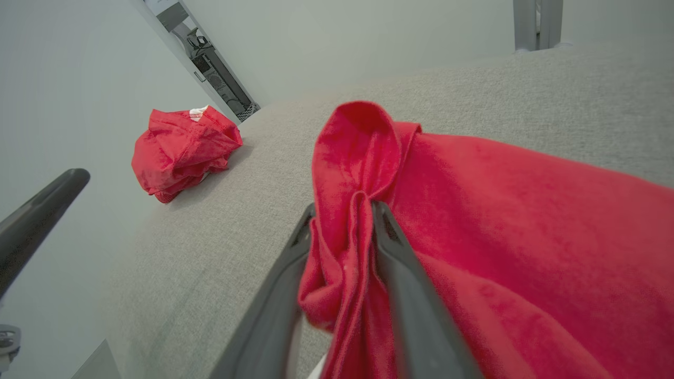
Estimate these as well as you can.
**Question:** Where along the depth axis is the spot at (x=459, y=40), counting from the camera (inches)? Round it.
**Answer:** About 22in.

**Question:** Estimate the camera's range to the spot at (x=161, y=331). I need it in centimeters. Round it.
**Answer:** About 24cm.

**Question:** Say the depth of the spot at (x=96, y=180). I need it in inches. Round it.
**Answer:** About 27in.

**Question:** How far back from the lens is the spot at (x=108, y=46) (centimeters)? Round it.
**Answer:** About 64cm.

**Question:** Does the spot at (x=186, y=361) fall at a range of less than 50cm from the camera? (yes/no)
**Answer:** Yes.

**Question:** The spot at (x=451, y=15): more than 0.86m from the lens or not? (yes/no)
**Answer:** No.

